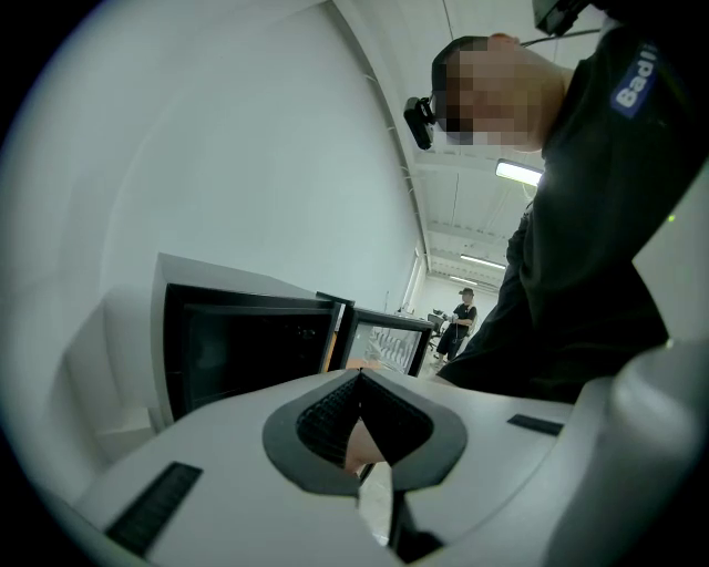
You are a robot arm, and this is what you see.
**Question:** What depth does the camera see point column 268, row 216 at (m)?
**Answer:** Around 0.707 metres.

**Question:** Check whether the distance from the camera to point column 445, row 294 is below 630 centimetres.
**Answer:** Yes.

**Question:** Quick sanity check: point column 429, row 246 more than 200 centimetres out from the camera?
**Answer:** Yes.

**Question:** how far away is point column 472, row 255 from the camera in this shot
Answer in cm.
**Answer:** Around 381.1 centimetres.

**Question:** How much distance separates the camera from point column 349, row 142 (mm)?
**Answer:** Around 1005 millimetres.

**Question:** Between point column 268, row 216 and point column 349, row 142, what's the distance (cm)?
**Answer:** Around 85.4 centimetres.

